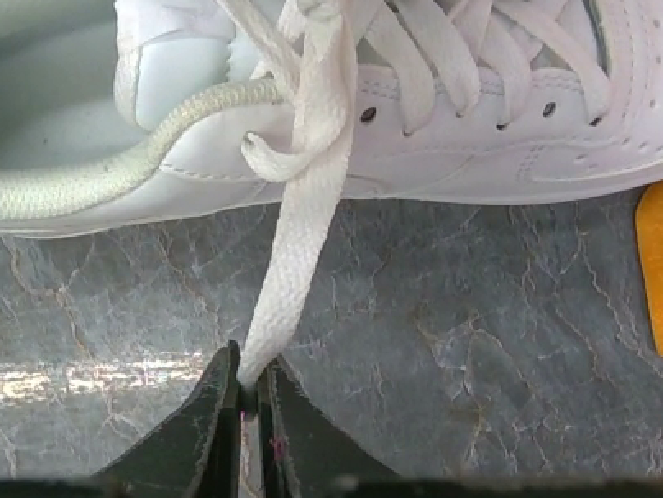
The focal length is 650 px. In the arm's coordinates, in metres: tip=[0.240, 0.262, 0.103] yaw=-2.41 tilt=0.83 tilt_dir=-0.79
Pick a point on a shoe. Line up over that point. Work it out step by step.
Shoe: at (565, 45)
Spot straight below the gripper: (264, 325)
Gap right in the picture ≈ 0.075 m
Gap up in the picture ≈ 0.076 m
Picture right, in the arm's axes = (cos(yaw), sin(yaw)) = (cos(-2.41), sin(-2.41)) = (-0.744, -0.668)
Picture up, in the arm's axes = (-sin(yaw), cos(yaw)) = (0.668, -0.744)
Move = gap right × picture right + gap up × picture up = 0.075 × (-0.744, -0.668) + 0.076 × (0.668, -0.744) = (-0.005, -0.107) m
New position = tip + move = (0.240, 0.262) + (-0.005, -0.107) = (0.235, 0.155) m
Distance to move = √((-0.005)² + (-0.107)²) = 0.107 m
Lined up to begin with (within 0.02 m)? 0.107 ≥ 0.02, so no
